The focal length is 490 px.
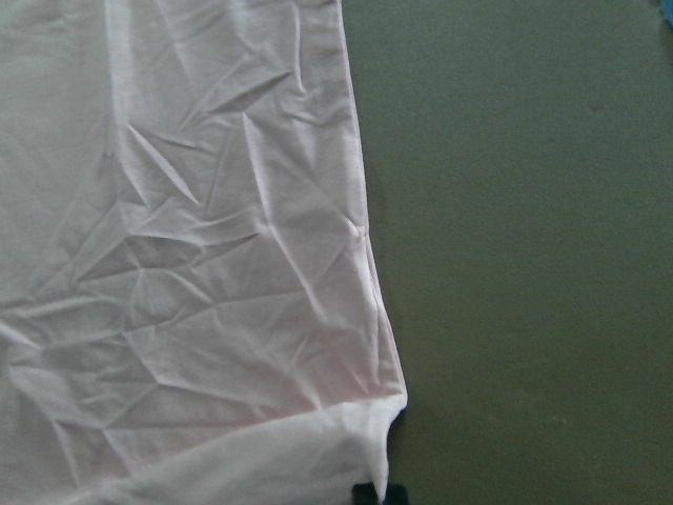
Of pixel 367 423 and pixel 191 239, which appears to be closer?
pixel 367 423

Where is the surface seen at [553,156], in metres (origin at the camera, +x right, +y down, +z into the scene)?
(0.088, -0.039, 0.199)

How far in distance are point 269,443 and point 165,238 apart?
98 mm

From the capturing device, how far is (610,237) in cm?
19.2

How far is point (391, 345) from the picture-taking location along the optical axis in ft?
0.640

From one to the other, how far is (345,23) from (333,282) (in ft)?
0.383

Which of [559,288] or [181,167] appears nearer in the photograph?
[559,288]

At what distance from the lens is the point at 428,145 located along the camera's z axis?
20.6cm

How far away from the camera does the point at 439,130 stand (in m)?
0.207

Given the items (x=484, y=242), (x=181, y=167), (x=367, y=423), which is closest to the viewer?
(x=367, y=423)

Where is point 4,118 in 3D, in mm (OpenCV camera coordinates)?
(-160, -64, 232)

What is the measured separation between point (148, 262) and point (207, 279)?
0.092 feet

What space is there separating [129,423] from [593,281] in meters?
0.198

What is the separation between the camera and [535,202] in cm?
19.8

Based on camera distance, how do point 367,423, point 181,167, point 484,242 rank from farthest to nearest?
1. point 181,167
2. point 484,242
3. point 367,423

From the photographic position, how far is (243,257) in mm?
209

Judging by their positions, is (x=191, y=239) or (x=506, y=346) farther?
(x=191, y=239)

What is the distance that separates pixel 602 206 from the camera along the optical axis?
0.637 feet

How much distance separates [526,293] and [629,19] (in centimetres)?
12.4

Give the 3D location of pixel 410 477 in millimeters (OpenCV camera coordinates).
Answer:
(28, 88, 189)

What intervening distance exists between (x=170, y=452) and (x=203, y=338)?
0.048m

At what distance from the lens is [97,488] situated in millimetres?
202

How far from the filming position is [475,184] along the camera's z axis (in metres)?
0.202
